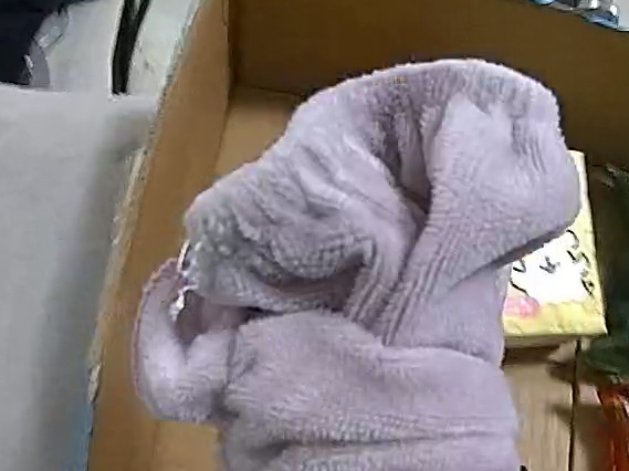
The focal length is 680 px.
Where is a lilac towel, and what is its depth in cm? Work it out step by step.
Position in the image: (325, 320)
Opposite edges: (137, 377), (511, 407)
Size in the image = sqrt((511 - 137)**2 + (407 - 377)**2) = 375 px
Actual size ~ 5.2 cm
Depth = focal length * actual size / size in the image = 680 * 5.2 / 375 = 9.4 cm
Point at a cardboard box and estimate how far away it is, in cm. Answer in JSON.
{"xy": [289, 21], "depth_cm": 28.6}
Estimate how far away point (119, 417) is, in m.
0.217
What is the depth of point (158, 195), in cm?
23.0
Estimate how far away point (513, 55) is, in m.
0.291
